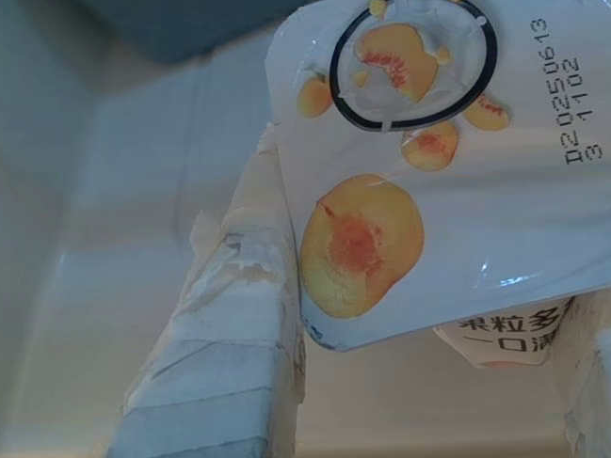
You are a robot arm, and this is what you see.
Between the spot at column 175, row 226 and the spot at column 291, row 242, the one that lies farther from the camera is the spot at column 175, row 226.
Between the spot at column 268, row 302 and the spot at column 110, row 171, the one that lies farther from the camera is the spot at column 110, row 171.
Between the spot at column 329, row 291 and the spot at column 402, row 394, the one that lies farther from the camera is the spot at column 402, row 394.
The spot at column 175, row 226 lies at a distance from the spot at column 83, row 133 of about 74 millimeters.
Measured from the camera, the spot at column 83, row 133 is 290 millimeters away.
The segment joining the spot at column 402, row 394 and the spot at column 291, row 242 has a length of 100 millimeters.
